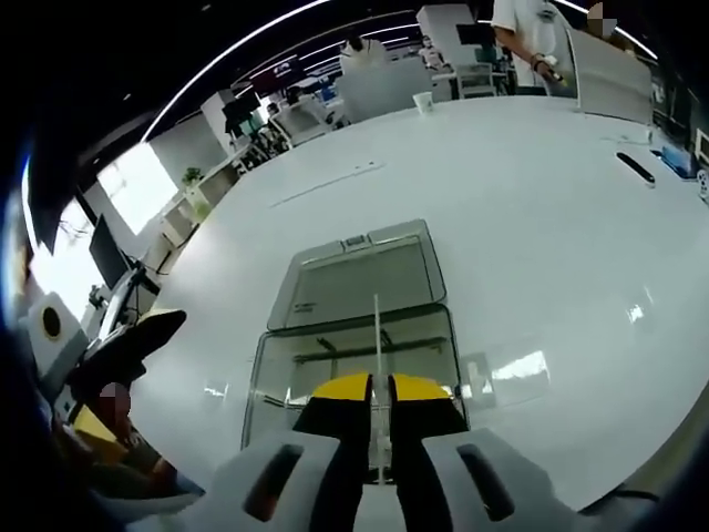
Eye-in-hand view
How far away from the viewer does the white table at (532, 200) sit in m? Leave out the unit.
0.253
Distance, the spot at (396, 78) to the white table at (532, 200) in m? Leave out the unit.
1.046
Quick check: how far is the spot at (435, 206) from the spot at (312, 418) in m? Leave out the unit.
0.296
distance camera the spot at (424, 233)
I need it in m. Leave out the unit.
0.238
